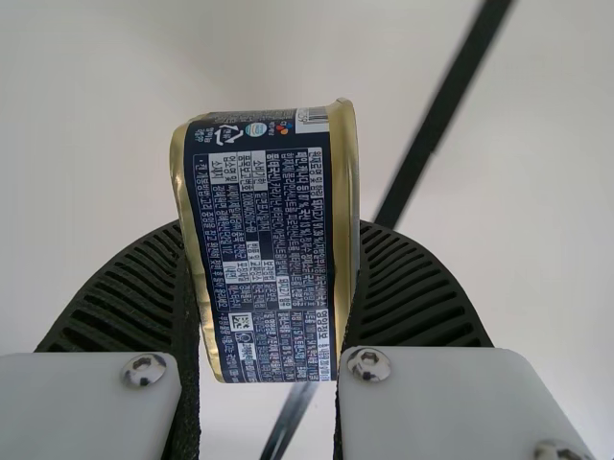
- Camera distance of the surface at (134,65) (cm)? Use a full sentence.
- The distance between the lens and the surface at (134,65) is 22.1 centimeters.
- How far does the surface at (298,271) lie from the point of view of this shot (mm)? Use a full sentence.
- Relative to the camera, the surface at (298,271) sits at a depth of 100 millimeters.
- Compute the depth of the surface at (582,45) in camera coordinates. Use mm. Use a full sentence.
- From where the picture was taken, the surface at (582,45) is about 246 millimeters away.
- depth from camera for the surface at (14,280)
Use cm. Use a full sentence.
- Relative to the camera, the surface at (14,280) sits at a depth of 24.8 centimeters.
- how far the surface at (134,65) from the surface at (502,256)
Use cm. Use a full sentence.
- The surface at (134,65) and the surface at (502,256) are 28.2 centimeters apart.
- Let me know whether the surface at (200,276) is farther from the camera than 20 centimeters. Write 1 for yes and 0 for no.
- 0
